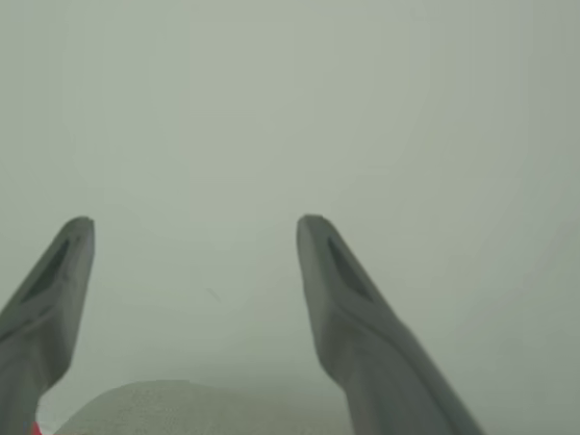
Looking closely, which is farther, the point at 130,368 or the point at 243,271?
the point at 130,368

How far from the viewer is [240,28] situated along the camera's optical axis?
46.9cm

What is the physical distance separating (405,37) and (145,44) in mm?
243

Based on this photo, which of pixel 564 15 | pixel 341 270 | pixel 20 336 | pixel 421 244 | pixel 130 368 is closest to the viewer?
pixel 20 336

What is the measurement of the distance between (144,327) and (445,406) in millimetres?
543

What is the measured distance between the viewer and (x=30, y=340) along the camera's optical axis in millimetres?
71

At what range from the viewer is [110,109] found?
51.0cm

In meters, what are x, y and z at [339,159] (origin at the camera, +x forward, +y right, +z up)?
(0.483, 0.045, 0.054)

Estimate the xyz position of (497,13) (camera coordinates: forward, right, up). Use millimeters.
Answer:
(434, 163, 164)

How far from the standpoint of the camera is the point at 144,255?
546mm

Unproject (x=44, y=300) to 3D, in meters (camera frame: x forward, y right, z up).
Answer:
(0.077, -0.040, -0.014)

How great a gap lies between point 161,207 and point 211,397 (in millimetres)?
204

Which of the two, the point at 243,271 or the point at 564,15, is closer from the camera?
the point at 564,15

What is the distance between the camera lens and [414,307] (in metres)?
0.506

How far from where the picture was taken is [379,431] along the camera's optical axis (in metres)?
0.072

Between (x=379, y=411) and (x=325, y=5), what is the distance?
0.436m

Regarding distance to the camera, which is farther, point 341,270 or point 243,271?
point 243,271

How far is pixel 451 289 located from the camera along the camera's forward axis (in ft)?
1.624

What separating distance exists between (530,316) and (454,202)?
123mm

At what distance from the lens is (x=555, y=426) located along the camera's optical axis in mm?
509

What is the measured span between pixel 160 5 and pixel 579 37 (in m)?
0.355

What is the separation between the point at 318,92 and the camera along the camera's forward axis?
0.472 metres

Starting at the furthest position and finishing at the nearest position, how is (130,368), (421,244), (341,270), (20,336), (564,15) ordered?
(130,368), (421,244), (564,15), (341,270), (20,336)
